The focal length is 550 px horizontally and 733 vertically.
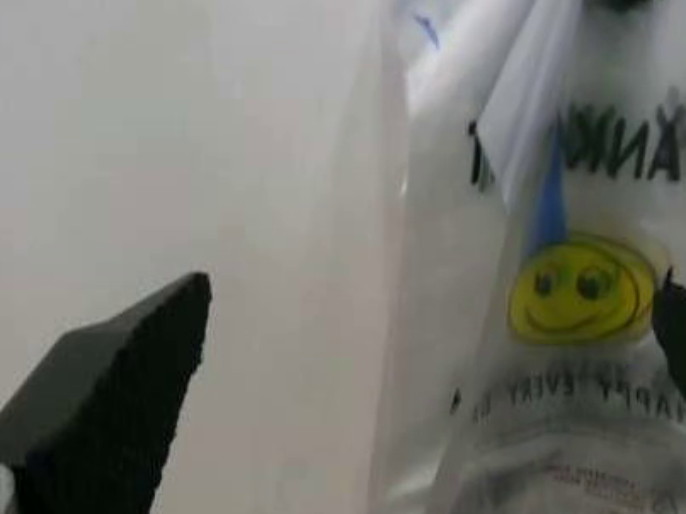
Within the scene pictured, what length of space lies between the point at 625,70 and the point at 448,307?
0.17m

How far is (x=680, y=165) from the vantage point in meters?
0.36

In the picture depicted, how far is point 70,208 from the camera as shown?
0.35 meters

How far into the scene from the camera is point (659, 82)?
13.94 inches

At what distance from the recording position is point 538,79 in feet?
1.05

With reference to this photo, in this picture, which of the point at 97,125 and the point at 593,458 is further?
the point at 593,458

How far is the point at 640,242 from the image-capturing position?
0.38 m

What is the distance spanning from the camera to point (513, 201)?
326 mm

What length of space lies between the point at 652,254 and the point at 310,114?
248mm

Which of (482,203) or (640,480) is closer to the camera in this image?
(482,203)

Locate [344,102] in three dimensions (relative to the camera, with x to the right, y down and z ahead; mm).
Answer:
(2, -74, 360)

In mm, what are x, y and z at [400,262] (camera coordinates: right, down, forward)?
(36, 3, 337)

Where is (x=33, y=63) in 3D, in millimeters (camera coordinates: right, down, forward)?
(-177, -83, 333)

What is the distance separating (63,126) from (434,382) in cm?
25.2

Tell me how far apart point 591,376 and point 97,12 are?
1.247ft

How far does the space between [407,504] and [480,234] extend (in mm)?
142

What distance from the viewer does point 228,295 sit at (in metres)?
0.38

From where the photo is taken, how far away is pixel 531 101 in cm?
31.7

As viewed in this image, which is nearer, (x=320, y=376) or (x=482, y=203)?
(x=482, y=203)

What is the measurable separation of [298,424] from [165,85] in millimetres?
198

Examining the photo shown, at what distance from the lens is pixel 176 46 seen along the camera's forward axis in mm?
340
